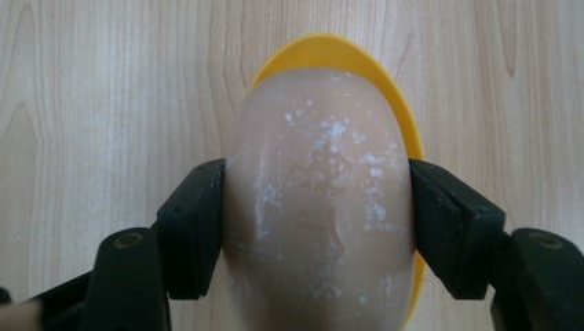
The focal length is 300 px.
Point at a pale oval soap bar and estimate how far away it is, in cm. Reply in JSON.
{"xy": [318, 222], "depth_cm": 6.7}
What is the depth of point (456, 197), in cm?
7.0
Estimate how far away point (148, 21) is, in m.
0.18
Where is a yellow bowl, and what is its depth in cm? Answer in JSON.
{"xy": [321, 50], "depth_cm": 12.0}
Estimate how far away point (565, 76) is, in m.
0.17
